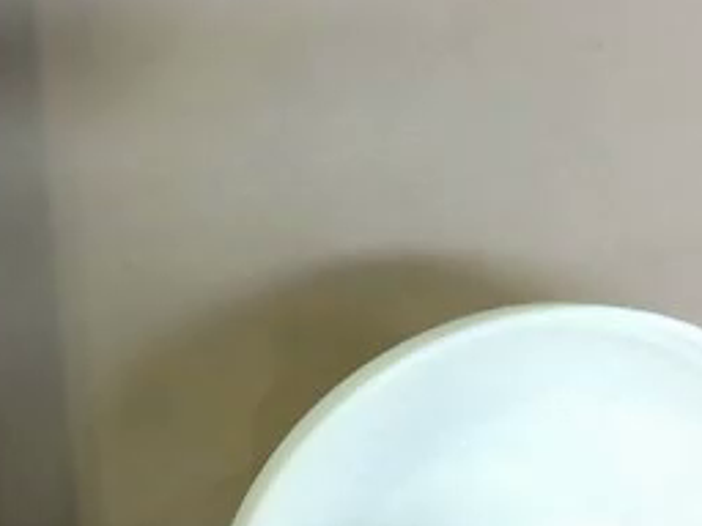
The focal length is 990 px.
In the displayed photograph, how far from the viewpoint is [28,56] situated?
158mm

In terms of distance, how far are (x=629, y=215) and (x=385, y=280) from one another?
54 mm

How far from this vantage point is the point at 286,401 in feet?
0.58

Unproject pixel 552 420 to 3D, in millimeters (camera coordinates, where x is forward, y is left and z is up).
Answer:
(157, -33, -25)

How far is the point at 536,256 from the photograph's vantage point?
0.19m

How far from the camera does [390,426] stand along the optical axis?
0.15 m

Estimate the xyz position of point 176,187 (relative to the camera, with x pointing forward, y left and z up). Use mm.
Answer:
(168, 30, 13)

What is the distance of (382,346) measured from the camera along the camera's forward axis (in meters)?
0.18

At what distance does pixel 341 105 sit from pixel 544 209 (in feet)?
0.15

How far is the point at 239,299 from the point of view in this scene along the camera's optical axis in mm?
173

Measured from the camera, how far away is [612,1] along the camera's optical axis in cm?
19.1

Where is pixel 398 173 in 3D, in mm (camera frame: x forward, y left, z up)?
(180, -9, 16)

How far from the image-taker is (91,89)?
0.532 ft

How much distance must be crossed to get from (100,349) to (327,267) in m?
0.04

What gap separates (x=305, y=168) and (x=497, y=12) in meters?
0.05

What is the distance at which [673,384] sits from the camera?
0.16 m

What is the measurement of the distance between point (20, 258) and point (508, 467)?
8.8 cm

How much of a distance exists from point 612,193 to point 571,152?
0.01 meters
